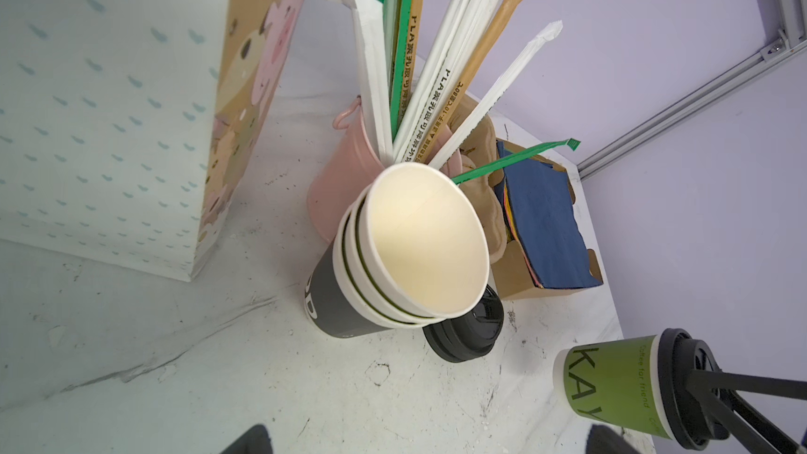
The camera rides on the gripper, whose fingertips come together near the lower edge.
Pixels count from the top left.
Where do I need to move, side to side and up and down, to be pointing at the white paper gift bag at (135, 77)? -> 0.084 m left and 0.092 m up
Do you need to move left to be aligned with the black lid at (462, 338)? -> no
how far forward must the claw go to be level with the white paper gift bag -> ~0.039 m
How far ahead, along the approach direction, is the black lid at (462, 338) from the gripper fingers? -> ~0.186 m
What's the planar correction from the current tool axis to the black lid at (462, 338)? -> 0.027 m right and 0.113 m down
